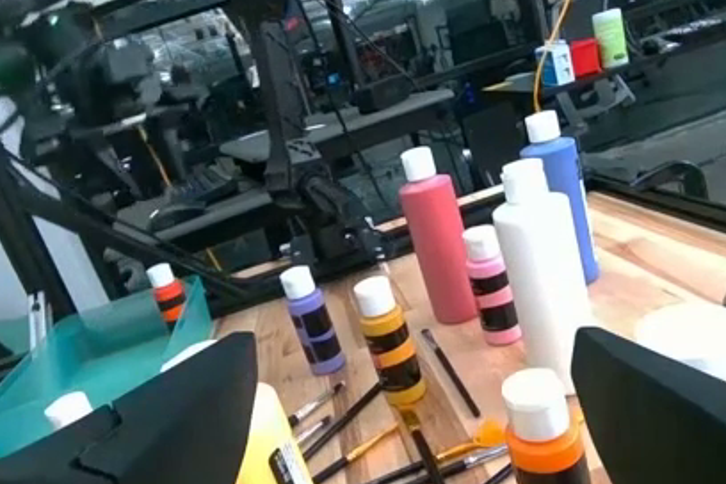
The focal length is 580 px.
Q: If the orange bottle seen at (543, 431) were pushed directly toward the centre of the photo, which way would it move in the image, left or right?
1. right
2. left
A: 2
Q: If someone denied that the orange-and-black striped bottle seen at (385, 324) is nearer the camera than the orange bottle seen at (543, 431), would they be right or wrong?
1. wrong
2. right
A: 2
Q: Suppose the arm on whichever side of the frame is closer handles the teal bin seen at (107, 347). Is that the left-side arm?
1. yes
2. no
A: 1
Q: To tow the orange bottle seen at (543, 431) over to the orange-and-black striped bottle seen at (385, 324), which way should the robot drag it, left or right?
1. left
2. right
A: 1
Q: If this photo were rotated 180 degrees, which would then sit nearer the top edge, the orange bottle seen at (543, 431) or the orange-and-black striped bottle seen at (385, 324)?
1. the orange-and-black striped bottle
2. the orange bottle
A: 2
